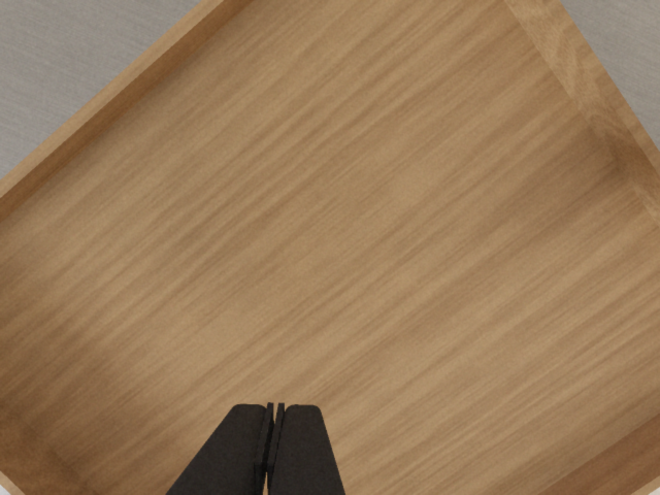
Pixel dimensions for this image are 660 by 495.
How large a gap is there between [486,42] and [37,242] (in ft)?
0.369

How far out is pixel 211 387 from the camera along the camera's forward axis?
5.59 inches

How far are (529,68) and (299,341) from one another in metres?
0.083

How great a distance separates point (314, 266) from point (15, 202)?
0.068m

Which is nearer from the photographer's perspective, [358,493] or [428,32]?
[428,32]

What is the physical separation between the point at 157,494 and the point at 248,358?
4.6 centimetres

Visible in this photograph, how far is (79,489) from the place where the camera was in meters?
0.144

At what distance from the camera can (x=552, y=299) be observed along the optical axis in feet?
0.451

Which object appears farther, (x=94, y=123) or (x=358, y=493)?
(x=358, y=493)

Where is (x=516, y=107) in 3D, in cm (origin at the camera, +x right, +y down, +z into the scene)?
(4.2, -3.1, 12.7)

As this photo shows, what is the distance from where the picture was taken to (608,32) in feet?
0.416

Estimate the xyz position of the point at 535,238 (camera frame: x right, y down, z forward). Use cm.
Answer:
(4.9, -0.2, 13.4)

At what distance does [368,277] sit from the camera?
0.446 feet

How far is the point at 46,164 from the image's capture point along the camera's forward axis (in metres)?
0.118

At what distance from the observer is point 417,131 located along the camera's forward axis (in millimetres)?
128

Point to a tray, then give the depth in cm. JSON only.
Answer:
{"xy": [341, 256], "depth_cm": 13.5}

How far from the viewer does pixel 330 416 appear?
144mm
